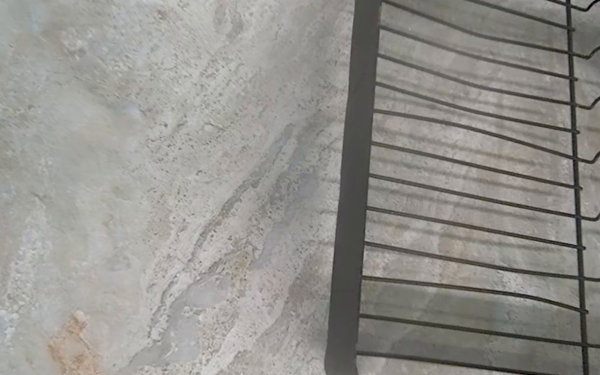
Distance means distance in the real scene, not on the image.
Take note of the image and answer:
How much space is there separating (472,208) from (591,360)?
0.115 metres

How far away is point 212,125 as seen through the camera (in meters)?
0.277

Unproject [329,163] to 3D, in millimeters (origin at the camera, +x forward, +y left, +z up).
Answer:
(286, -18, 12)

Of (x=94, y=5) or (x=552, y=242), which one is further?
(x=552, y=242)

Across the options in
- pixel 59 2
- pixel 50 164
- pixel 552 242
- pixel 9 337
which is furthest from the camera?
pixel 552 242

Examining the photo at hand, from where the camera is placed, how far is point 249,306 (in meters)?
0.256

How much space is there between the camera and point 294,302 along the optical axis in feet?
0.859

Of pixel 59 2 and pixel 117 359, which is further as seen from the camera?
pixel 59 2

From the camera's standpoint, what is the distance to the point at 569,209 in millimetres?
316

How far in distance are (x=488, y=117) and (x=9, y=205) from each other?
28.2cm

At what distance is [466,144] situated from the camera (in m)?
0.311

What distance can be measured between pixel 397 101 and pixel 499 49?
0.295ft

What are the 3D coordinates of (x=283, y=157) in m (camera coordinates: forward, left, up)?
(0.281, 0.009, 0.015)

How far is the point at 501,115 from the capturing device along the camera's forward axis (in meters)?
0.320

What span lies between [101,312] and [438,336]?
0.591ft

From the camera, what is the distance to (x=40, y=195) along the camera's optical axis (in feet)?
0.813

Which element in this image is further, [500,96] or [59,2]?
[500,96]

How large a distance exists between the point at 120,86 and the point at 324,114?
0.115m

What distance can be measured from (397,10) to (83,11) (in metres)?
0.191

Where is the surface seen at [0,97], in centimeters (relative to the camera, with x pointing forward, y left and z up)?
(25.5, 15.1, 4.2)

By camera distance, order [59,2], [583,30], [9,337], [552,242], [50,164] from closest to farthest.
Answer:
[9,337]
[50,164]
[59,2]
[552,242]
[583,30]

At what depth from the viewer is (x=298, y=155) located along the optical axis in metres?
0.283

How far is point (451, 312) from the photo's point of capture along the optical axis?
280 mm
